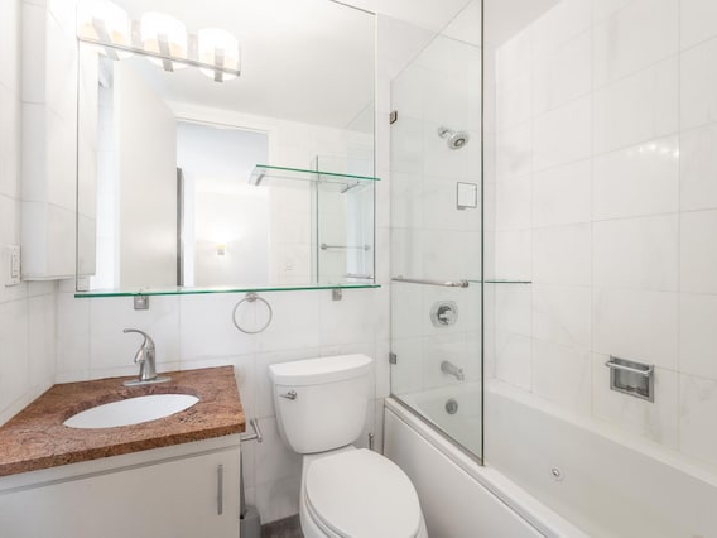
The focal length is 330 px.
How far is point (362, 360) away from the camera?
4.50 feet

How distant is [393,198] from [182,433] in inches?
49.9

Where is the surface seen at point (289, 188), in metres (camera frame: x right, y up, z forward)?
(-0.29, 0.34, 1.38)

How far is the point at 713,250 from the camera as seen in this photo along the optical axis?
3.60 feet

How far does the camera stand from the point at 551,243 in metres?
1.61

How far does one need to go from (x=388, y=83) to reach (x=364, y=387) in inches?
56.4

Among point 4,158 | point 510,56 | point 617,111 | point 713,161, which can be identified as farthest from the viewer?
point 510,56

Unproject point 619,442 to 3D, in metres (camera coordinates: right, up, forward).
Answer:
(0.96, -0.64, 1.26)

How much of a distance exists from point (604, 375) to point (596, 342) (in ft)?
0.44

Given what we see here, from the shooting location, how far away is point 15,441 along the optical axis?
741 millimetres

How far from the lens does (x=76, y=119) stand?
105 cm

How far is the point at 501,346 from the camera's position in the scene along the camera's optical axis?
1.87 meters

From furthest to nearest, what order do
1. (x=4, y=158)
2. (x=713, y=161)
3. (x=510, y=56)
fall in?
(x=510, y=56) > (x=713, y=161) > (x=4, y=158)

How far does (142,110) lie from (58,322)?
0.81m

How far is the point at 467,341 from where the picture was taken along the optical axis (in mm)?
1170

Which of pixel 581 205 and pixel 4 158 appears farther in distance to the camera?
pixel 581 205

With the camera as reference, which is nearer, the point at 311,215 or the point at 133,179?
the point at 133,179

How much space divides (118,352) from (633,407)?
1940 millimetres

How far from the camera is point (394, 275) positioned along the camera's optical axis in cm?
161

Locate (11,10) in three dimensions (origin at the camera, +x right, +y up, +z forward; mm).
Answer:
(-914, 680, 833)

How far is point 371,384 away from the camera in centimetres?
160

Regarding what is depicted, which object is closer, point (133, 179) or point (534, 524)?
point (534, 524)

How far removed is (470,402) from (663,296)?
798mm
